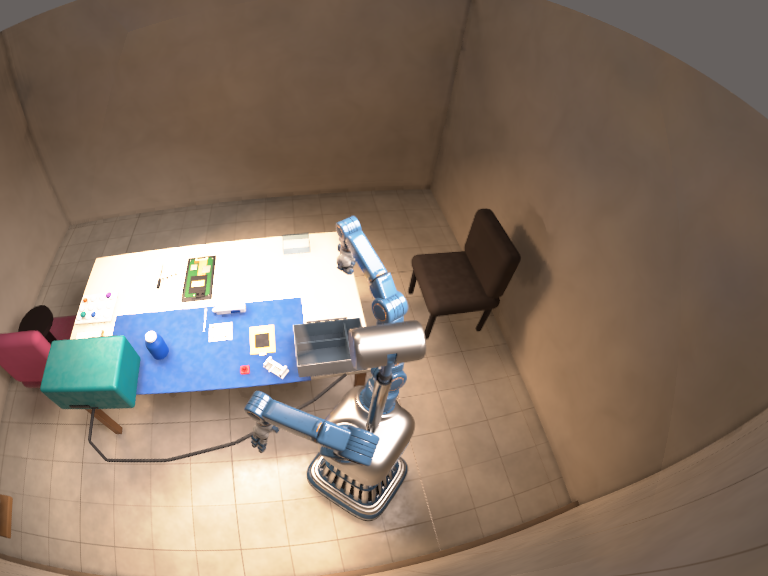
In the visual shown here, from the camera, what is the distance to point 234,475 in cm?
210.4

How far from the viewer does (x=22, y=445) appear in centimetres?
180.9

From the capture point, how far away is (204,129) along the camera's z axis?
3156mm

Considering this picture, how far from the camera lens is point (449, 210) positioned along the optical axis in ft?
12.866

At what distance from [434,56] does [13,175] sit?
4.249 meters

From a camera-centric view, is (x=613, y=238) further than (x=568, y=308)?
No

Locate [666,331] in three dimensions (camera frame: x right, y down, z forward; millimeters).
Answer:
(1366, 210, 1469)

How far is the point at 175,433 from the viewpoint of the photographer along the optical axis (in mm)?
2210

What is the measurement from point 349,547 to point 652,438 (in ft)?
6.011

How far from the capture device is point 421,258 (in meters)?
2.744

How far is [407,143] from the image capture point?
3840mm

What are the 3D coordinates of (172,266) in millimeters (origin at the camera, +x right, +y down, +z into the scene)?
(-1408, -143, 2251)

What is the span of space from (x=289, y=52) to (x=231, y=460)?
327.1 centimetres

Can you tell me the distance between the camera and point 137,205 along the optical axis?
3538 mm

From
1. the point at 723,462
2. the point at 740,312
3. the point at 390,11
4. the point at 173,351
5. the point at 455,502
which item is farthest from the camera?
the point at 390,11

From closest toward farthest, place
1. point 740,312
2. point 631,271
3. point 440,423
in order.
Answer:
point 740,312 → point 631,271 → point 440,423

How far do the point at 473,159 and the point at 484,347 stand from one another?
1.677 m

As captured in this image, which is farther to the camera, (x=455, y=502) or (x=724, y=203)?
(x=455, y=502)

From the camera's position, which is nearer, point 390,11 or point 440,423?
point 440,423

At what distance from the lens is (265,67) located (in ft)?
9.408

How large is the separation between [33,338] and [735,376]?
3.860 metres

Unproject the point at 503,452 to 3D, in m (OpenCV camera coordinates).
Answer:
(0.842, 1.160, 2.408)

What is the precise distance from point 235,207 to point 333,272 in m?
2.076
